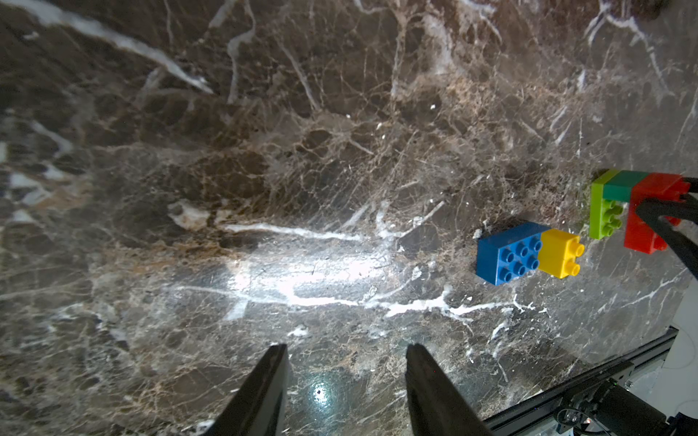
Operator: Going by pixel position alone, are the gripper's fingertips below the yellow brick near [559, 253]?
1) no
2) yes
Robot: 2
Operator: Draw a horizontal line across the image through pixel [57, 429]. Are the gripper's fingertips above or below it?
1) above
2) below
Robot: 1
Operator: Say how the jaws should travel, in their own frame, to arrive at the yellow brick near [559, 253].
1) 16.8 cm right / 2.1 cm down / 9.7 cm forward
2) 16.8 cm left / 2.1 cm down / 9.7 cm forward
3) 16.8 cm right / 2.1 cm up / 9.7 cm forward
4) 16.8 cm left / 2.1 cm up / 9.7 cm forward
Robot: 1
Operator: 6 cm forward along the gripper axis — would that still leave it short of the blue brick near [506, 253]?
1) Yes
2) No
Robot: 1
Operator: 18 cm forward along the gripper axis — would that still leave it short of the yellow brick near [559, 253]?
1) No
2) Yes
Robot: 1
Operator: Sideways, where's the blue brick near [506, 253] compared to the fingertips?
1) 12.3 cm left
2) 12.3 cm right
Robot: 2
